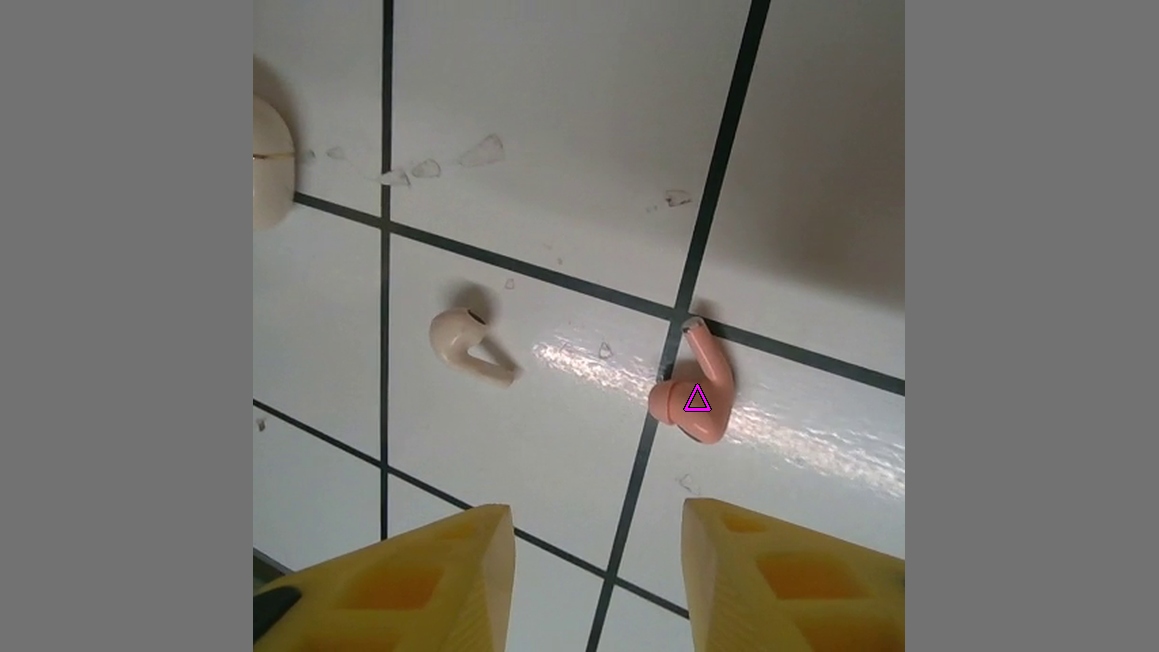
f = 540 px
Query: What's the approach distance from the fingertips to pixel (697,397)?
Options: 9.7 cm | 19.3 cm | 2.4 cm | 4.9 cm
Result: 4.9 cm
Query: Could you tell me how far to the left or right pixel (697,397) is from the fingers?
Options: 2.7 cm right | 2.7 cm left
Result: 2.7 cm right
